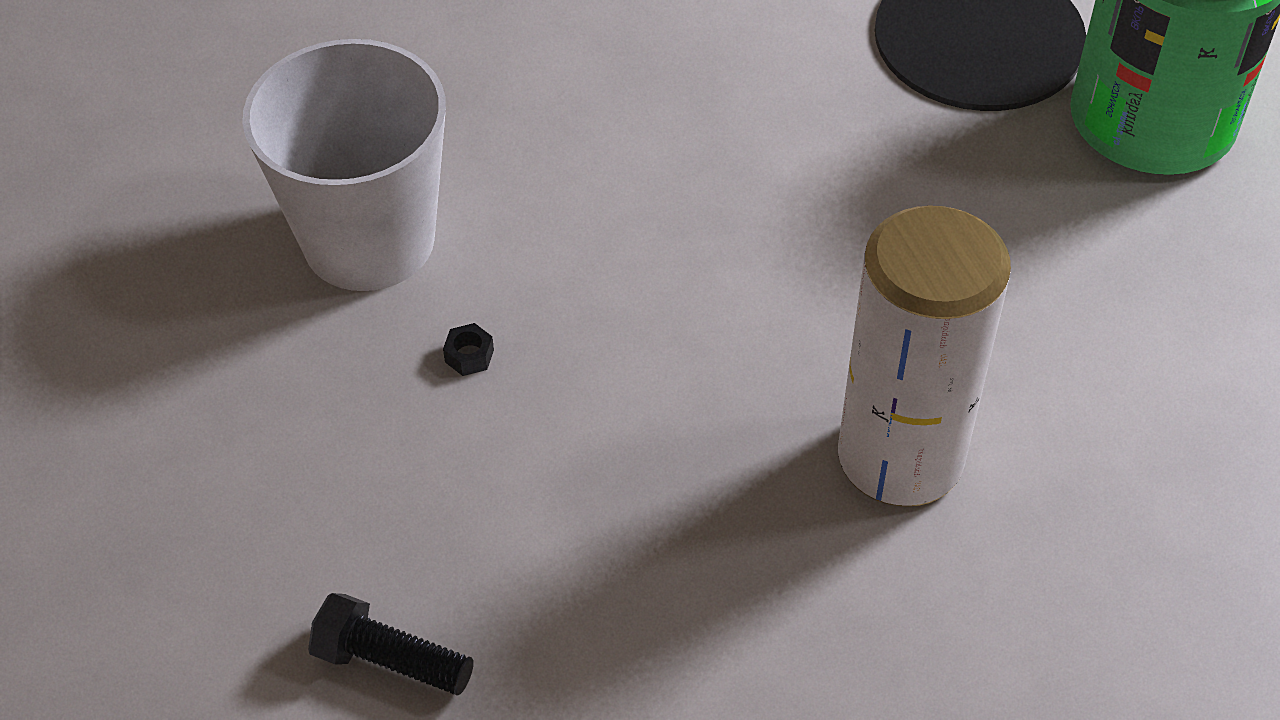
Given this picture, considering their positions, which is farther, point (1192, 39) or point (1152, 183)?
point (1152, 183)

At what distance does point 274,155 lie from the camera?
32.20 inches

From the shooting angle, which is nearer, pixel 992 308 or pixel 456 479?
pixel 992 308

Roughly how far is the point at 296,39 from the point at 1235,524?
50.6 cm

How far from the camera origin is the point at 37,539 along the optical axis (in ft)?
2.510

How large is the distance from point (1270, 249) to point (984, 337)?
0.773 feet

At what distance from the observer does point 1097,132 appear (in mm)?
875

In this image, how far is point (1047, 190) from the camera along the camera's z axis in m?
0.876

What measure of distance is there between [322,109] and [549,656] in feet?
0.893

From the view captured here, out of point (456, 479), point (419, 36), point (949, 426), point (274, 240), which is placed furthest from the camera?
point (419, 36)

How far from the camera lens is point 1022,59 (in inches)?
36.30

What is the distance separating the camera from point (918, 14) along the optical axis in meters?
0.942

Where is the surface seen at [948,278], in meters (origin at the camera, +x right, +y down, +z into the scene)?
(0.111, -0.029, 0.672)

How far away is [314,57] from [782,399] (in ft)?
0.829

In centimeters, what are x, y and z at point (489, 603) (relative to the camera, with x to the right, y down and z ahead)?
(-6.0, 9.7, 74.6)

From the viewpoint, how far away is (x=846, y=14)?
94.8 centimetres

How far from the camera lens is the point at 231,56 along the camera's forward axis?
0.933 meters
